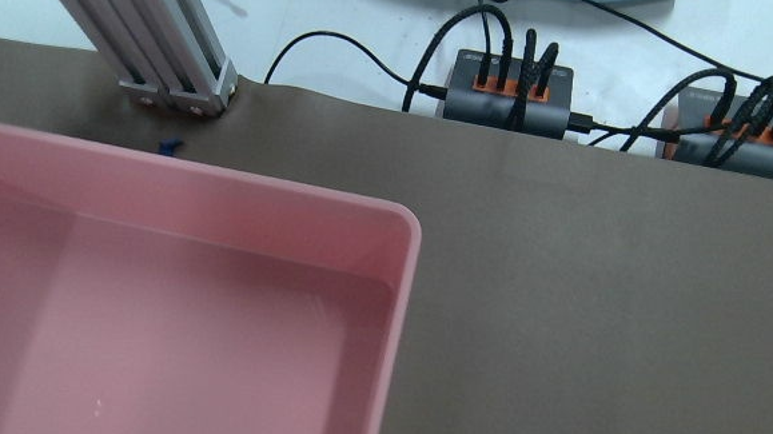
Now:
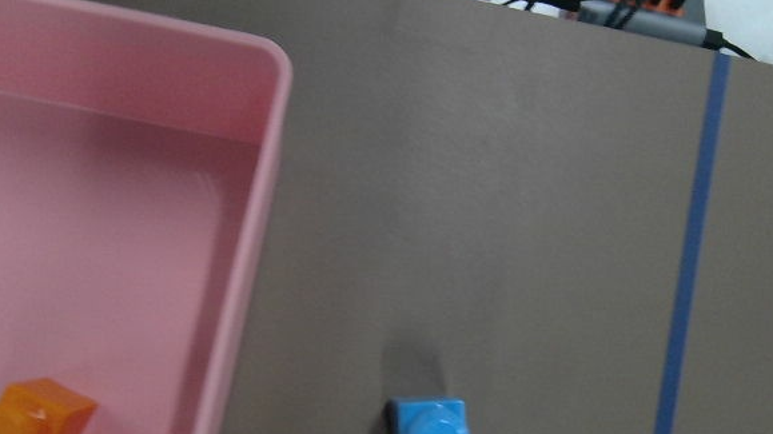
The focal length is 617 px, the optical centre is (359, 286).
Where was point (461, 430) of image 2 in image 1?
out of view
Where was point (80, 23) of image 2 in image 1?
[237, 191]
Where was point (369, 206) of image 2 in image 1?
[481, 339]
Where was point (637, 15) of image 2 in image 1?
[740, 147]
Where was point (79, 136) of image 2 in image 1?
[217, 275]
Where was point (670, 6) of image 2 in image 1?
[772, 136]
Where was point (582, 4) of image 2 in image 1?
[682, 137]
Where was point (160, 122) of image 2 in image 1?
[289, 262]
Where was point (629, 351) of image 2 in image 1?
out of view
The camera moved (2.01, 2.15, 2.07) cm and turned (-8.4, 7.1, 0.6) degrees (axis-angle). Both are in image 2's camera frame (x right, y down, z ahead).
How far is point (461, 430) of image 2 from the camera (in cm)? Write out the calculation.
Same point in image 1: out of view, so can't triangulate
Estimated depth ≈ 27.6 cm
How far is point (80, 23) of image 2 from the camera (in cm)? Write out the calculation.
Same point in image 1: (237, 191)
Lens distortion: small
Corrected for the turn = (237, 191) rotated by (8.4, -7.1, -0.6) degrees = (148, 92)
Parallax in y = 92 − 23 = 69 px
Pixels from centre = 92 − 286 = -194 px
Depth = (focal length × move down − pixels from centre × move ahead) / parallax = (617 × 2.15 − (-194) × 2.07) / 69 = (1326.55 − (-401.58)) / 69 = 1728.13 / 69 = 25.0 cm
